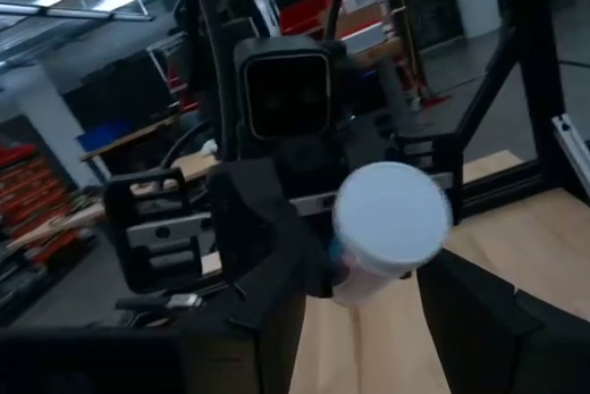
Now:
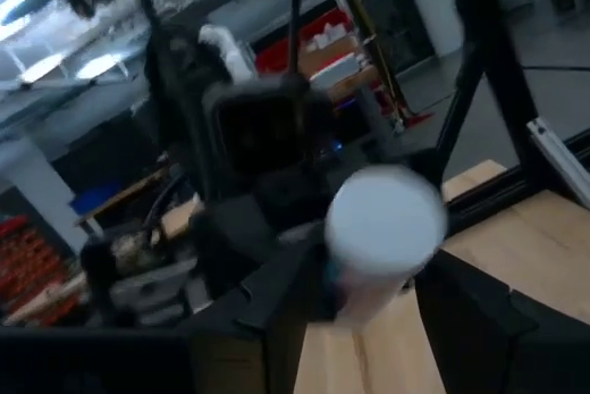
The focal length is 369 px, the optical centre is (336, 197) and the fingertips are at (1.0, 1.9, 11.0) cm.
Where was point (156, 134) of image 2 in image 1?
[185, 80]
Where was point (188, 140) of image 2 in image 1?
[217, 91]
